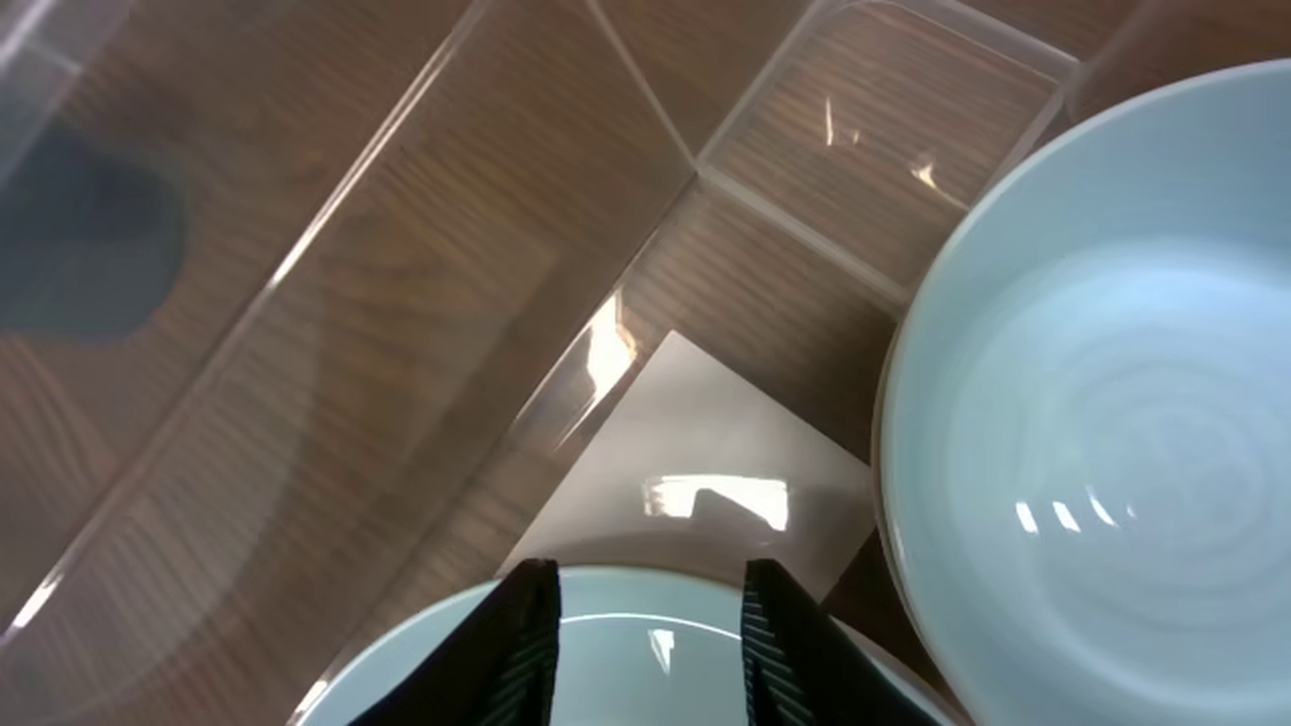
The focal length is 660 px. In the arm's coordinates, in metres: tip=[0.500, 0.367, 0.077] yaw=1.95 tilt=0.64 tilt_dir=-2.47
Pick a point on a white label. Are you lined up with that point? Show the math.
White label: at (686, 436)
Where the gripper would land if lowered vertically: (704, 547)
Offset right in the image ≈ -0.005 m
Offset up in the image ≈ 0.029 m
Image right, in the arm's axes = (cos(yaw), sin(yaw)) = (cos(1.95), sin(1.95)) = (-0.370, 0.929)
Image up, in the arm's axes = (-sin(yaw), cos(yaw)) = (-0.929, -0.370)
Move = offset right × image right + offset up × image up = -0.005 × (-0.370, 0.929) + 0.029 × (-0.929, -0.370) = (-0.025, -0.015) m
Goal = tip + move = (0.500, 0.367) + (-0.025, -0.015) = (0.475, 0.352) m
Length of the move = √((-0.025)² + (-0.015)²) = 0.029 m
Lined up (within 0.02 m)? 0.029 ≥ 0.02, so no
